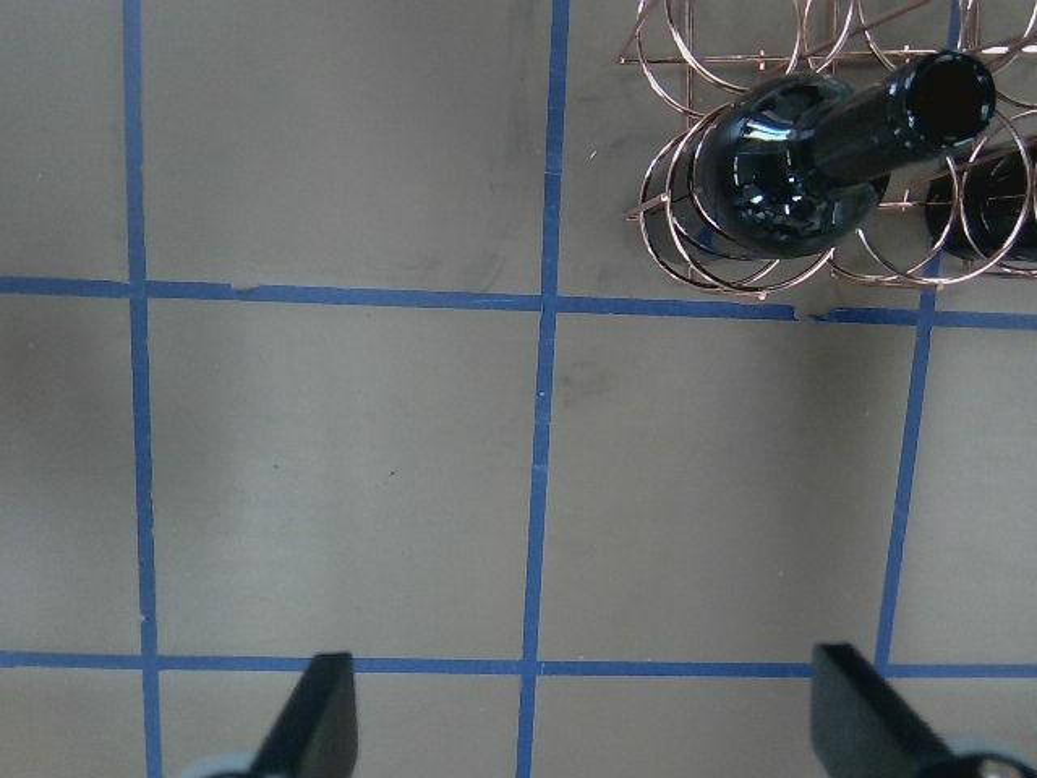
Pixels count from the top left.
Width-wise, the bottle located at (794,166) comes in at 58 millimeters.
